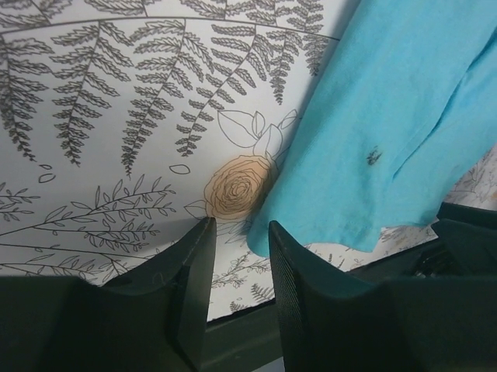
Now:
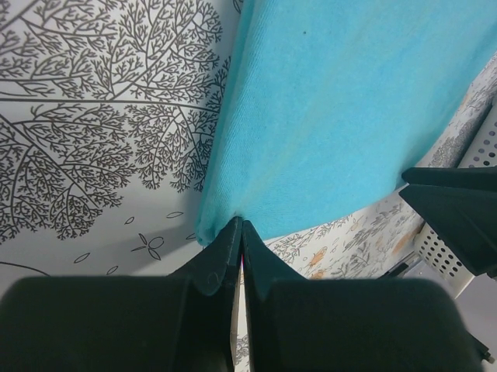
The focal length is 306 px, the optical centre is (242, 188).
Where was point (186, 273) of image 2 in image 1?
on the gripper
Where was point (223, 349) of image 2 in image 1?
on the gripper
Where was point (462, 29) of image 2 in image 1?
out of view
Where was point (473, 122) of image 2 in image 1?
out of view
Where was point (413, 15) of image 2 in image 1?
out of view
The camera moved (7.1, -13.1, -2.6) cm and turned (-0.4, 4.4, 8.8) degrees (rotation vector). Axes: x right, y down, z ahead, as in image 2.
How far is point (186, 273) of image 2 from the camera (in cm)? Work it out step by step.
In image 1: it moves with the camera, so can't triangulate
Depth ~ 8.1 cm
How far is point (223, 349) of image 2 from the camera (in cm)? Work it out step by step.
In image 1: it moves with the camera, so can't triangulate
Depth ~ 6.6 cm
